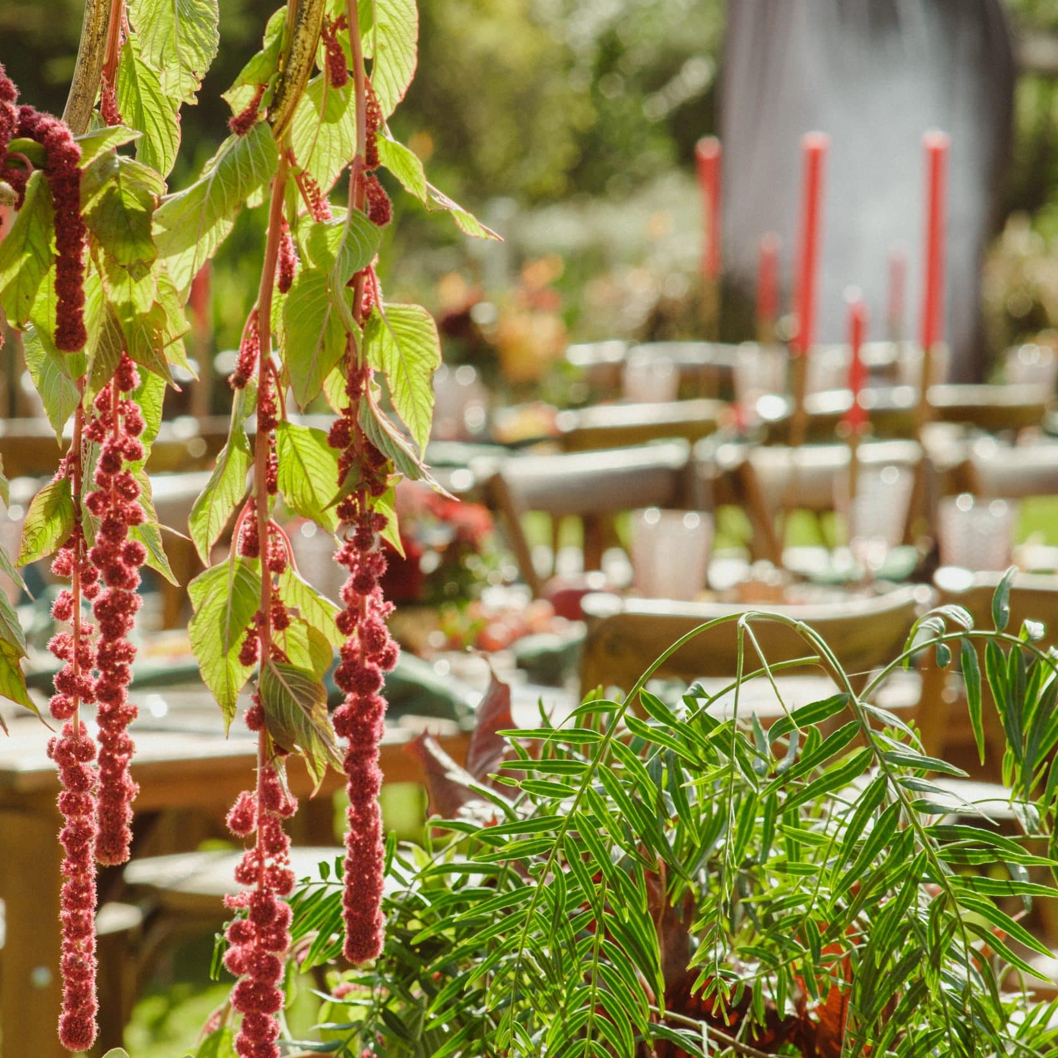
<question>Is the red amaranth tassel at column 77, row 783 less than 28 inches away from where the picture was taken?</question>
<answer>No.</answer>
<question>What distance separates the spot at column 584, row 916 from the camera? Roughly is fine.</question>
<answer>About 128 centimetres.</answer>
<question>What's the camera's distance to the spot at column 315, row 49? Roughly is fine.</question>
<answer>About 113 centimetres.</answer>
